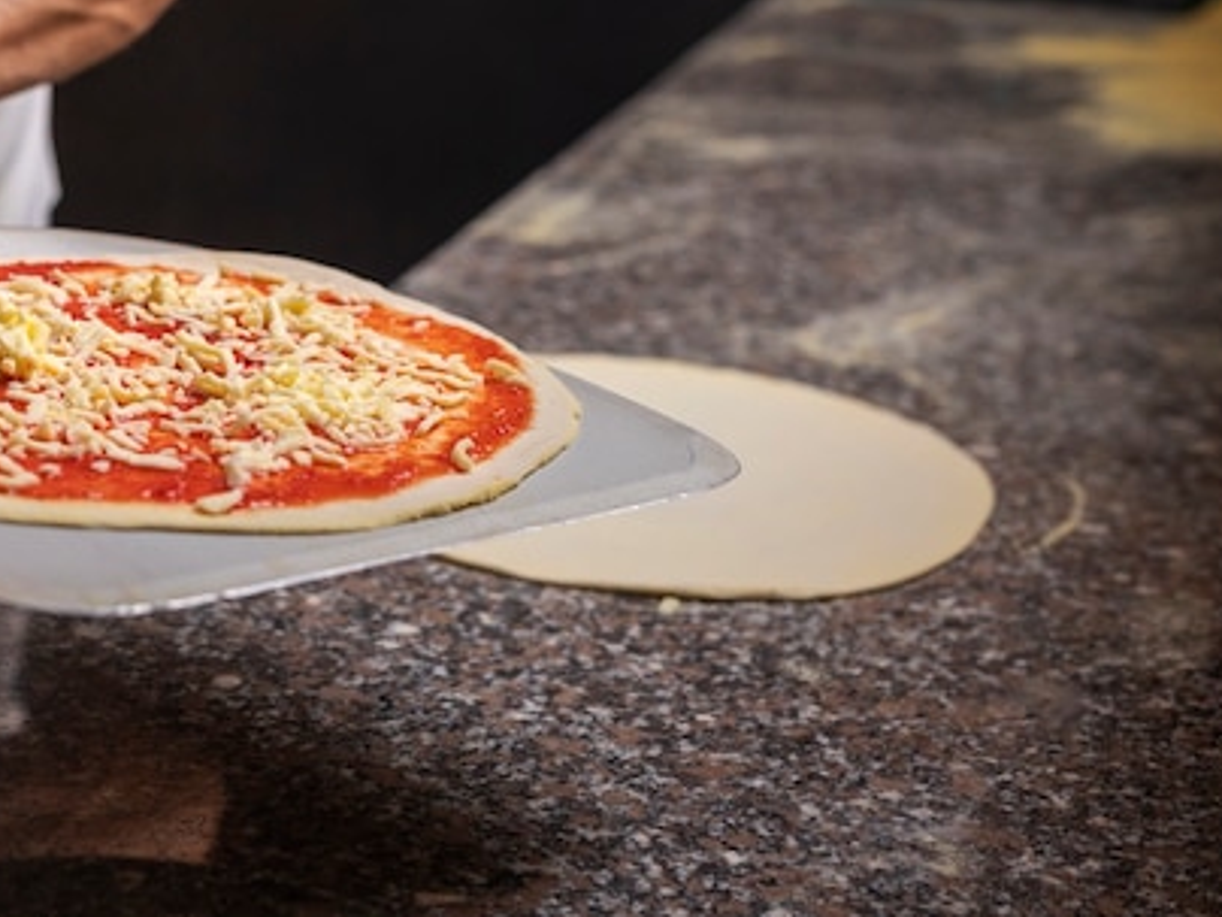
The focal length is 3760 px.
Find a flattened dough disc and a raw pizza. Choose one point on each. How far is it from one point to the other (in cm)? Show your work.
Flattened dough disc: pixel (778, 506), depth ~ 150.0 cm
Raw pizza: pixel (92, 388), depth ~ 128.0 cm
Offset in the image plane ~ 26.8 cm
Depth offset = 150.0 - 128.0 = 22.0 cm
Distance = sqrt(offset in the image plane**2 + depth offset**2) = sqrt(26.8**2 + 22.0**2) = 34.7 cm
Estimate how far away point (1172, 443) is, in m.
1.610
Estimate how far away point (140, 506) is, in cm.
119.9
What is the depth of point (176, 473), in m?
1.233
